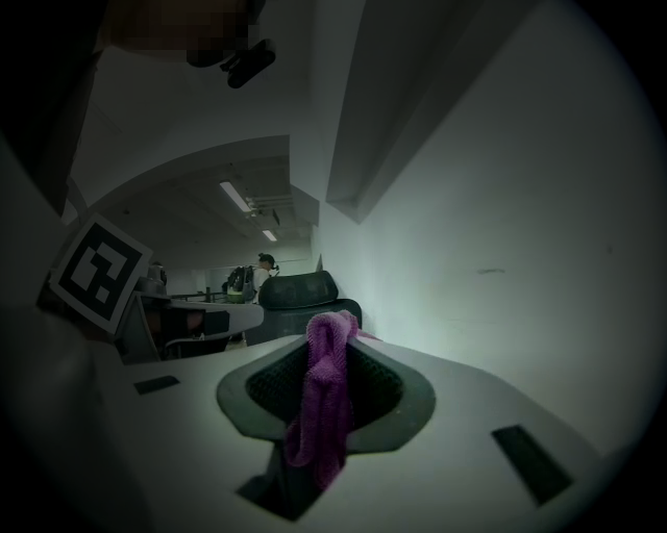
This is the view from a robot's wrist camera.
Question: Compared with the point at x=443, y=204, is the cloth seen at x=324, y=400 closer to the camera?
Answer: Yes.

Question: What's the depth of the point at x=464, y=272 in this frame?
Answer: About 0.258 m.

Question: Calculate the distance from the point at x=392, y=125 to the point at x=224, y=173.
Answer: About 3.523 m.

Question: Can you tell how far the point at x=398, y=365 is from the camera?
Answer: About 0.066 m.

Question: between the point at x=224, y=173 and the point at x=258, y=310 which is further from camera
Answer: The point at x=224, y=173.

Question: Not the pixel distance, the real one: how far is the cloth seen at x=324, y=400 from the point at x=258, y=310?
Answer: About 0.142 m.

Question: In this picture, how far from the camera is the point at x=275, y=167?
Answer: About 2.724 m.

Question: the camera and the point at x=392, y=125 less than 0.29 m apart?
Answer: No.

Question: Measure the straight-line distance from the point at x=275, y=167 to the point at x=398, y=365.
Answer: About 3.467 m.

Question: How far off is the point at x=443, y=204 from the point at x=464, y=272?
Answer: About 0.151 m.

